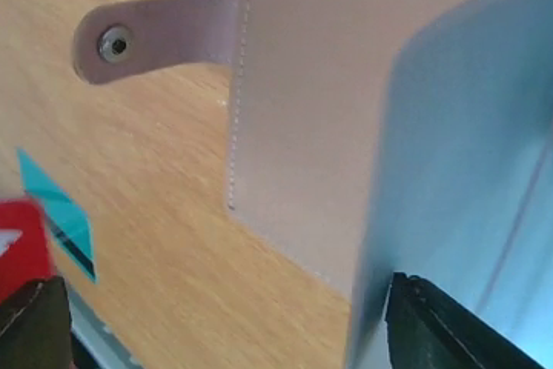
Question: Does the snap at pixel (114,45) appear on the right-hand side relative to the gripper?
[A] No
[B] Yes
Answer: [A] No

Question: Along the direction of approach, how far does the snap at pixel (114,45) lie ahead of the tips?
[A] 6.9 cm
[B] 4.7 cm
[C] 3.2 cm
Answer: [A] 6.9 cm

